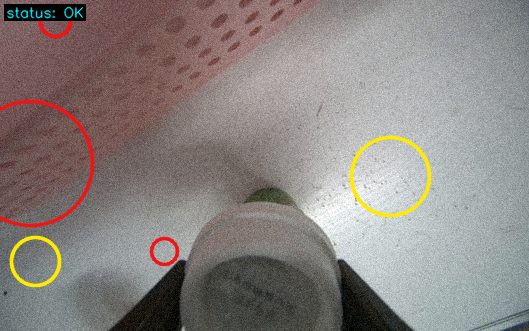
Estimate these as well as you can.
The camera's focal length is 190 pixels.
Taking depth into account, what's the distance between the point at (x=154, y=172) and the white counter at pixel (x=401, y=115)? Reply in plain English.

Taking depth into account, the point at (x=154, y=172) and the white counter at pixel (x=401, y=115) are 0.193 m apart.

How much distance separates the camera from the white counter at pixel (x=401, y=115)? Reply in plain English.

The distance between the lens and the white counter at pixel (x=401, y=115) is 0.130 m.

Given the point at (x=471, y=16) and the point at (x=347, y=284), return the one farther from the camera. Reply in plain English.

Between the point at (x=471, y=16) and the point at (x=347, y=284), the more distant from the lens is the point at (x=471, y=16).

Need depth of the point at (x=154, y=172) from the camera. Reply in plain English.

The photo places the point at (x=154, y=172) at a depth of 0.156 m.

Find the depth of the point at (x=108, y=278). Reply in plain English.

The estimated depth of the point at (x=108, y=278) from the camera is 0.178 m.

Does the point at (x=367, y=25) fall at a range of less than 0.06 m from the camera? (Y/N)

N.

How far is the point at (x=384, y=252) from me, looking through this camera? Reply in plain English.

In camera coordinates, the point at (x=384, y=252) has a depth of 0.147 m.

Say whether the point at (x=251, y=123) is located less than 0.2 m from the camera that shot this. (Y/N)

Y.

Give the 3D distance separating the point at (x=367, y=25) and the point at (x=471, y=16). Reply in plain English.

The estimated distance from the point at (x=471, y=16) to the point at (x=367, y=25) is 0.063 m.

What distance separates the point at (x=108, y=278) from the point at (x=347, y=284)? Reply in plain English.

The Euclidean distance from the point at (x=108, y=278) to the point at (x=347, y=284) measures 0.216 m.

